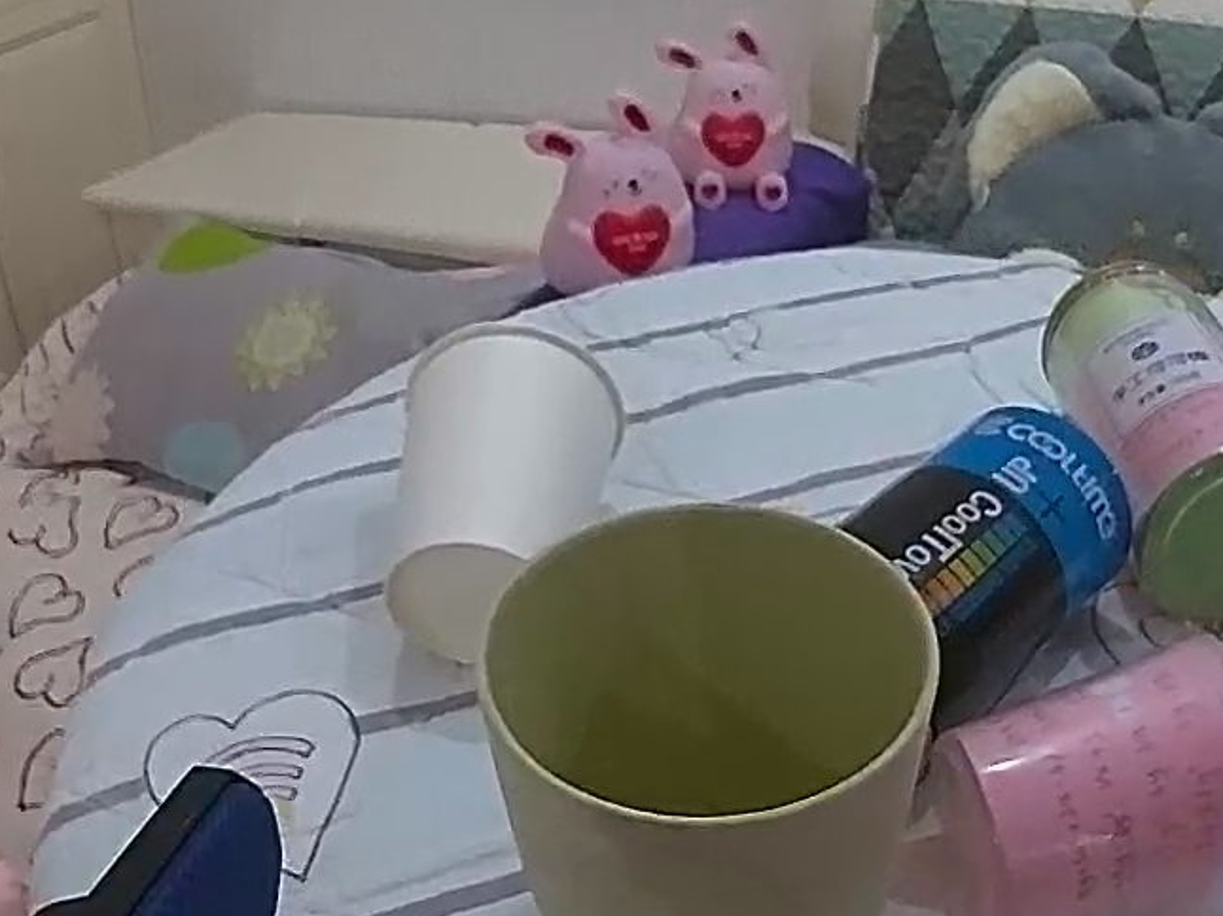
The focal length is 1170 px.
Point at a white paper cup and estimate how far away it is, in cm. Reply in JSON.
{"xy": [510, 447], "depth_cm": 32.6}
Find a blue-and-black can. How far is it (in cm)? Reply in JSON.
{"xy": [1015, 523], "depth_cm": 29.3}
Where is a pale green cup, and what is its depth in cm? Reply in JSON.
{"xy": [708, 695], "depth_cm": 23.8}
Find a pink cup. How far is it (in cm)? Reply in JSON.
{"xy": [1087, 814], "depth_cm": 22.1}
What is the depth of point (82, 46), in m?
1.689
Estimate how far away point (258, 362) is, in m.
1.108
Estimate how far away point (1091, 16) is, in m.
1.046
